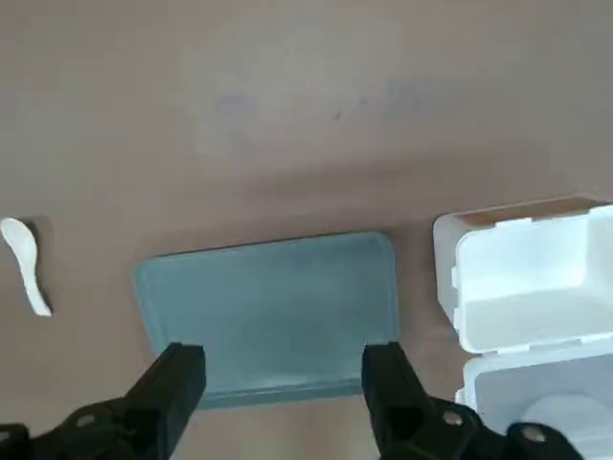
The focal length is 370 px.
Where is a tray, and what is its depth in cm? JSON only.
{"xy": [273, 310], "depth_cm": 51.9}
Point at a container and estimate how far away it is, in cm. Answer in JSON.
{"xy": [531, 287], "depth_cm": 50.7}
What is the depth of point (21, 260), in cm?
49.3
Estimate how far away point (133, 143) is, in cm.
45.9
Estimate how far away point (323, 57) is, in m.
0.432
